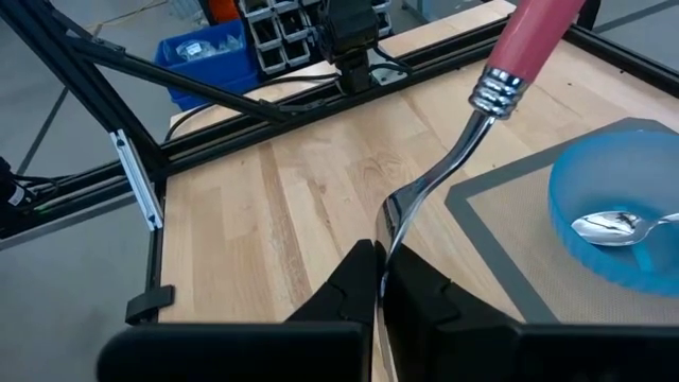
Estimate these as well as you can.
Estimate, in the real 3D scene, the distance from the metal spoon @ (610, 225) to point (34, 261). Roughly is fine. Tell me briefly.
Answer:
Estimated: 93 in.
Where along the depth axis is the metal spoon @ (610, 225), counting from the camera? Roughly is fine. Tell me briefly.
Answer:
Approximately 13 in.
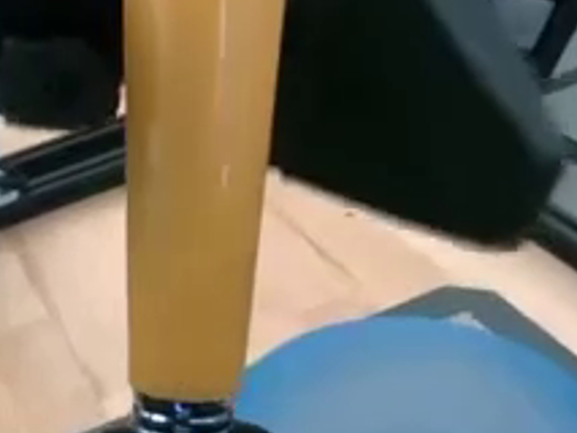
Estimate, in the real 3D scene, the distance from point (204, 388) to point (491, 326). Roughly is fine. Tell me briefly.
Answer:
Estimated: 19 in.
Where along the depth axis is point (204, 388), counting from the camera? Roughly is fine. Tell me briefly.
Answer:
Approximately 4 in.
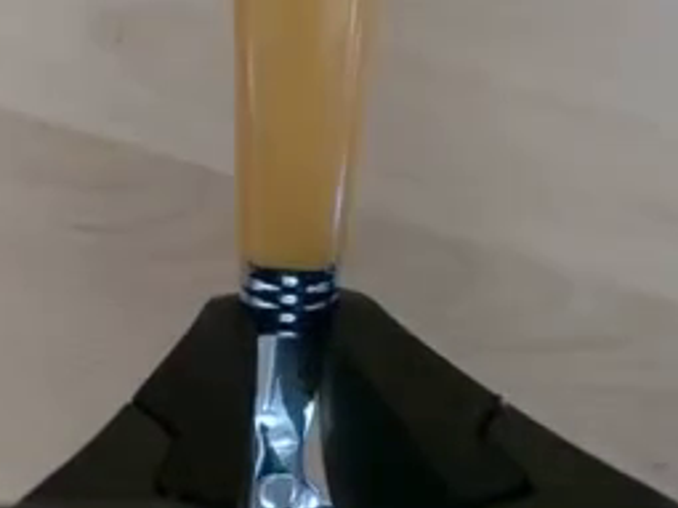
Estimate, in the real 3D scene, the distance from point (541, 296) to point (328, 301). Roughly is fine. Tell me briefly.
Answer:
Estimated: 3 in.
Where along the depth axis is the desk @ (668, 97), counting from the camera? Roughly is fine. Tell me briefly.
Answer:
Approximately 6 in.
